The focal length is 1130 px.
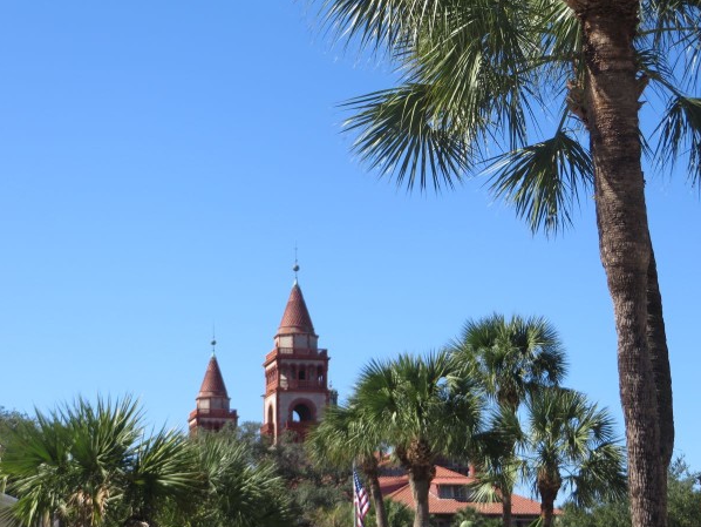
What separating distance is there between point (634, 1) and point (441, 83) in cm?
210

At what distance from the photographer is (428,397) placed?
75.9 ft

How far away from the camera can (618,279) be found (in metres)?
10.2

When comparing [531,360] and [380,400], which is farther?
[531,360]

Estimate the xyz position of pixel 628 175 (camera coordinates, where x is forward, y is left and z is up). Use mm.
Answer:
(10387, -2562, 809)

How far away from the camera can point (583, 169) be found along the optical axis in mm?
13564

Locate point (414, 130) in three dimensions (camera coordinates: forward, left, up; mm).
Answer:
(12749, -721, 1495)

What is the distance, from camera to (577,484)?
79.1ft

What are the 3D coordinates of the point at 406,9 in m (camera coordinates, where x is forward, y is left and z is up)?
(11.17, -0.55, 2.50)

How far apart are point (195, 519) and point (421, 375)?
6.57m

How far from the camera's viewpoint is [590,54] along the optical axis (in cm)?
1066

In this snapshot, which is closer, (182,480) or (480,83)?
(480,83)

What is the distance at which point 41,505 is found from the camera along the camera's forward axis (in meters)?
14.5

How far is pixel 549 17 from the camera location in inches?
458

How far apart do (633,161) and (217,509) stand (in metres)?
12.0

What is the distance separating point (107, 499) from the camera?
14516 mm

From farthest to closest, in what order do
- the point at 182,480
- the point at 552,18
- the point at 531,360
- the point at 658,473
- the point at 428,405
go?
the point at 531,360
the point at 428,405
the point at 182,480
the point at 552,18
the point at 658,473

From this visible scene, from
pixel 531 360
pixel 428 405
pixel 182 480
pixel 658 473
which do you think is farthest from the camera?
pixel 531 360

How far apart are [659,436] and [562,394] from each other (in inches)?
592

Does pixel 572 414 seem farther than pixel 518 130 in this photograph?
Yes

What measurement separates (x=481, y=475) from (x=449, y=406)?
2.30 meters

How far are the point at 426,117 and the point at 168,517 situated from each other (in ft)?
27.2

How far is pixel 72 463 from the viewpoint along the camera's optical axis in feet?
48.5
